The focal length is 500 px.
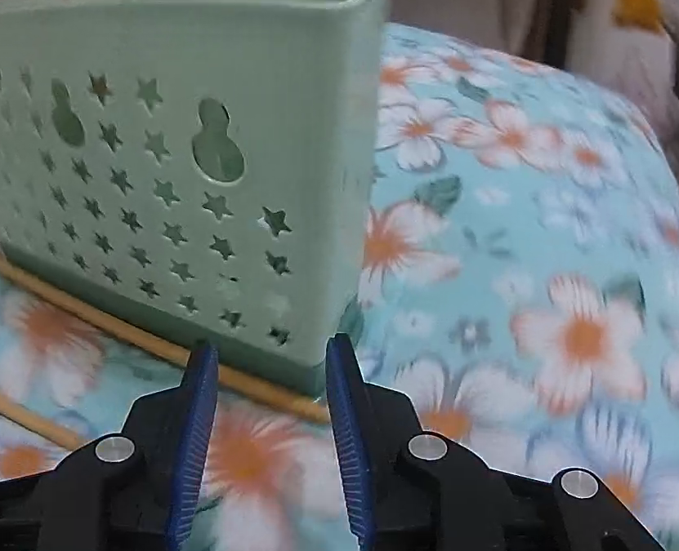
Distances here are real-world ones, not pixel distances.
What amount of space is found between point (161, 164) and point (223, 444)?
97mm

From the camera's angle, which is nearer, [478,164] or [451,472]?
[451,472]

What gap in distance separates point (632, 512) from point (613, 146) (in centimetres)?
24.8

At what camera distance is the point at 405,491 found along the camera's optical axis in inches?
2.93

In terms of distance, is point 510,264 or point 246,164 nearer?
point 246,164

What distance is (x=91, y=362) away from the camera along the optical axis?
0.182 m

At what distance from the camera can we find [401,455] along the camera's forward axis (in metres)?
0.079

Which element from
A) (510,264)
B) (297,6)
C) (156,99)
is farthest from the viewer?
(510,264)

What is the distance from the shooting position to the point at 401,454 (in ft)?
0.260

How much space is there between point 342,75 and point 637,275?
0.197 m

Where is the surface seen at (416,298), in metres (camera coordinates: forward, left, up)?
(0.219, -0.034, -0.010)

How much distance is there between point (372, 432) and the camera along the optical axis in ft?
0.286

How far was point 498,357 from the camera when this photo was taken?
0.194 meters

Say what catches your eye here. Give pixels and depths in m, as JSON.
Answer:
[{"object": "green holder", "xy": [171, 153], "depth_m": 0.131}]

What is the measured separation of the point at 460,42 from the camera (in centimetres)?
39.1

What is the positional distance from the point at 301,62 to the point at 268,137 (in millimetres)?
22

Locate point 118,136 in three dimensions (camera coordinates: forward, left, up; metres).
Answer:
(0.134, 0.065, 0.041)

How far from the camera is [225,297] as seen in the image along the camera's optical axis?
6.49 inches
